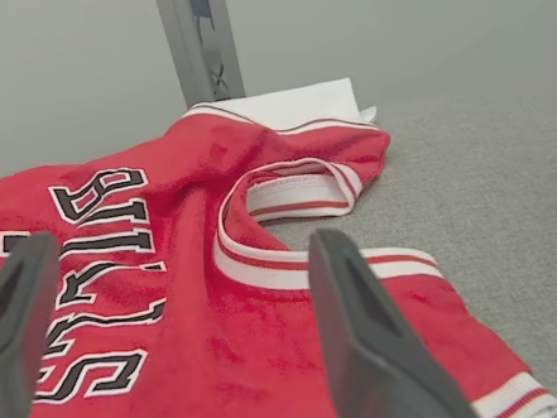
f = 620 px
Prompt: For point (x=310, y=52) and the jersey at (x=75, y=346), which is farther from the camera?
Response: Point (x=310, y=52).

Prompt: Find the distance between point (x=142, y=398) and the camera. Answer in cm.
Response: About 22.8 cm.

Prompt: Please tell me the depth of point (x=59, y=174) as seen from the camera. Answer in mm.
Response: Approximately 347 mm.

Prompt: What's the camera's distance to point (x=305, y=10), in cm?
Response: The camera is 67.6 cm from point (x=305, y=10).

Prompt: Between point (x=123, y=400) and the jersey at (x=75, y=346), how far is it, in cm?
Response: approx 4.1 cm

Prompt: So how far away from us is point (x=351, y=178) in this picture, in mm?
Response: The depth is 324 mm.

